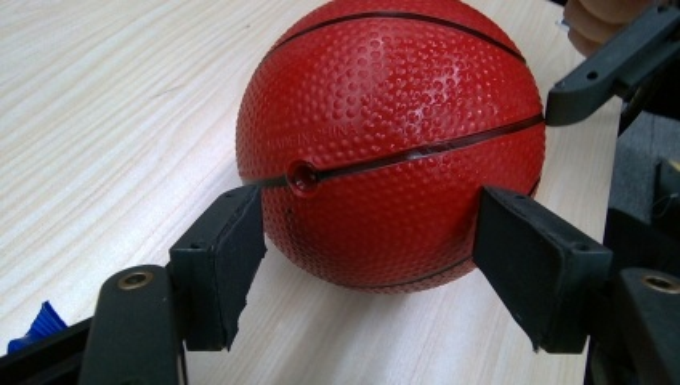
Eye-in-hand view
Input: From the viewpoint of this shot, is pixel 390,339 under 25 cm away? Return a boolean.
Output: true
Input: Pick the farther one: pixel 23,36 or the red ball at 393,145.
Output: pixel 23,36
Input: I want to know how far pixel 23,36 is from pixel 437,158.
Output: 30.6 cm
